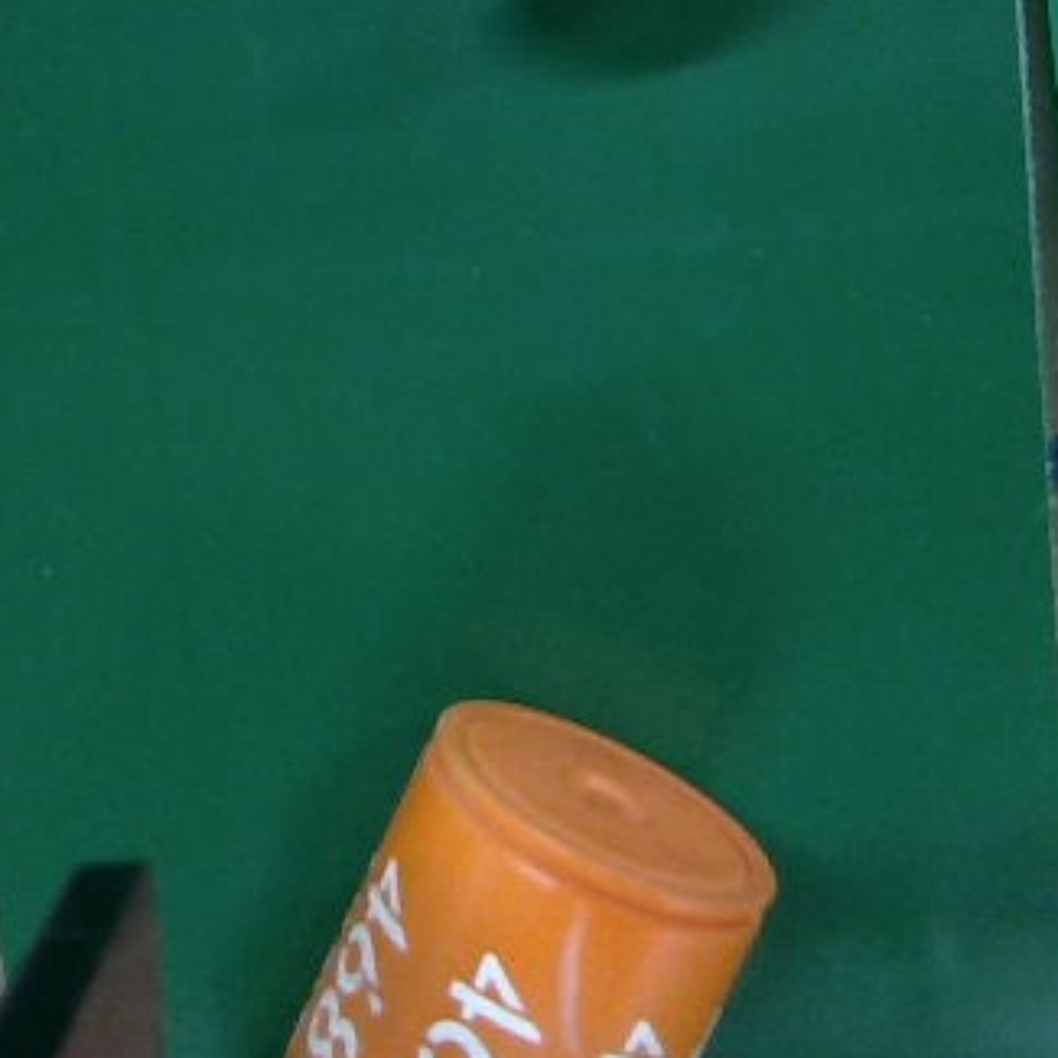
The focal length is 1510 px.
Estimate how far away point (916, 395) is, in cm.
20.1
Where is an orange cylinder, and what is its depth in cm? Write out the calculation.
Pixel: (558, 913)
Endpoints: (359, 897), (699, 1054)
Apparent size = sqrt((699 - 359)^2 + (1054 - 897)^2) = 374 px
Physical size ≈ 4.4 cm
Distance = focal length * physical size / apparent size = 1510 * 4.4 / 374 = 17.8 cm
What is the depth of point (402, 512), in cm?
20.3
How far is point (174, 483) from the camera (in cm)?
20.2
